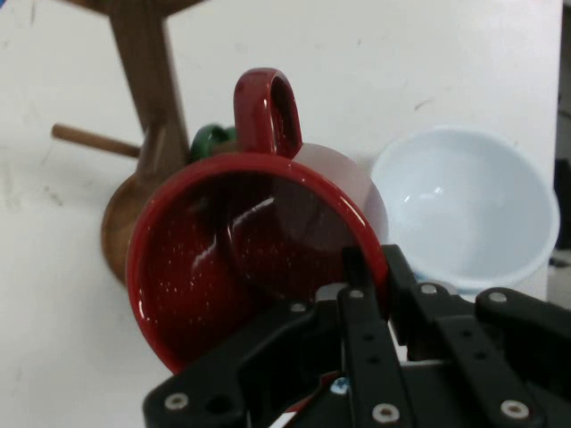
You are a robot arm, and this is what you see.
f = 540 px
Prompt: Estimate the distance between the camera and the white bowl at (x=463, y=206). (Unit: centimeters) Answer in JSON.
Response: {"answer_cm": 44.7}

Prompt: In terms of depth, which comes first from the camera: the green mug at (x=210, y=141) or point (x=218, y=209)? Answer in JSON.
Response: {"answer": "point (x=218, y=209)"}

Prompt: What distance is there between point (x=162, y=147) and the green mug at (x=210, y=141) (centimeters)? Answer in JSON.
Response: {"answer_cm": 7.4}

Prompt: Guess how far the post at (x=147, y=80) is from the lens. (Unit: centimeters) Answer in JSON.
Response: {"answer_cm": 24.8}

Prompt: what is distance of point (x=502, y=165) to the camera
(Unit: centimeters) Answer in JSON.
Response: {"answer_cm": 43.2}

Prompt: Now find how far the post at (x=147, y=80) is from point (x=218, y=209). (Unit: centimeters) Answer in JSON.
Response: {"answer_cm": 7.0}

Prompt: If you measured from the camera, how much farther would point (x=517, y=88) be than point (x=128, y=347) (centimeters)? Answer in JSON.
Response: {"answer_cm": 14.1}

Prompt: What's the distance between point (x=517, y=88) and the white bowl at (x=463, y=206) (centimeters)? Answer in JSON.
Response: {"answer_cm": 17.8}

